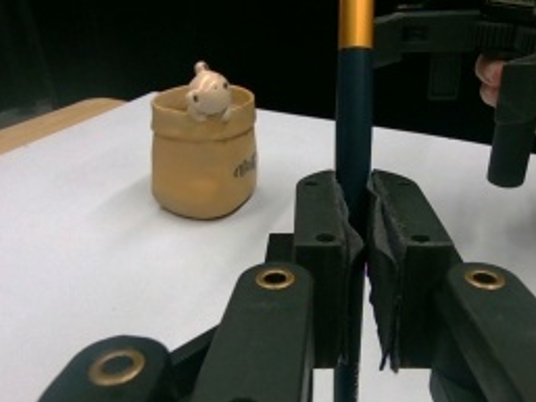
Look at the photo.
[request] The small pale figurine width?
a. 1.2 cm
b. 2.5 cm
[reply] b
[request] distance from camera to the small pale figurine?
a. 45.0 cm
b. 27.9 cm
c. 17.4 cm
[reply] b
